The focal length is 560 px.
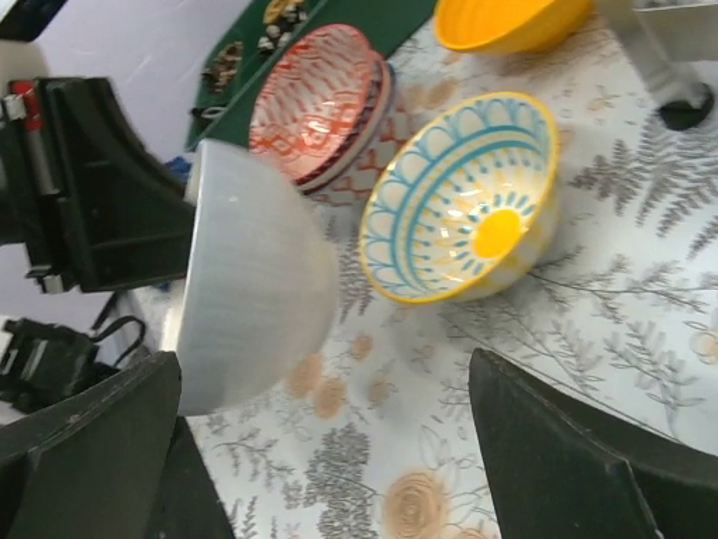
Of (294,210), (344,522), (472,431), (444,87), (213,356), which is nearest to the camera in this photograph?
(213,356)

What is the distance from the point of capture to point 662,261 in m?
0.249

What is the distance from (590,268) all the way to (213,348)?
18.3cm

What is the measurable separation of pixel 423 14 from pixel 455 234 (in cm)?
26.9

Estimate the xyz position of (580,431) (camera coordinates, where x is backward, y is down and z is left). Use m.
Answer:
(-0.090, 0.026, -0.036)

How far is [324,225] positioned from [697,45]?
0.301 m

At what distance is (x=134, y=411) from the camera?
4.39 inches

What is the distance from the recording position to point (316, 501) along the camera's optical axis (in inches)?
12.82

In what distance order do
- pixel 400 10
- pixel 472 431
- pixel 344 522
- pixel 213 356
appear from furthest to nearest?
1. pixel 400 10
2. pixel 344 522
3. pixel 472 431
4. pixel 213 356

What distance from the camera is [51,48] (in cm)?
68.4

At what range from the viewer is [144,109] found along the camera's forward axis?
758 millimetres

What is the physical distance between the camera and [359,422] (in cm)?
33.1

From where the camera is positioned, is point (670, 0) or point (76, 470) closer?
point (76, 470)

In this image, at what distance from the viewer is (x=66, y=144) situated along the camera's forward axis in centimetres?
24.1

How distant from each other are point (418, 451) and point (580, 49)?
0.853 ft

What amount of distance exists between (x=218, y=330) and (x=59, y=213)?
0.119 meters

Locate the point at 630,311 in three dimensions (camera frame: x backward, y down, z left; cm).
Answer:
(-24.7, 1.9, -11.9)

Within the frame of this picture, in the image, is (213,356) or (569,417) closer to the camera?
(569,417)

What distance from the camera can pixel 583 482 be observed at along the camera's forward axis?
0.274ft

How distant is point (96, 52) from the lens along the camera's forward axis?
71.1 cm

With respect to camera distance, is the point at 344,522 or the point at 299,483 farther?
the point at 299,483

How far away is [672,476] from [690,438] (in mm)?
167

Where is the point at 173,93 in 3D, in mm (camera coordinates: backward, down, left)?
(-770, -247, 260)
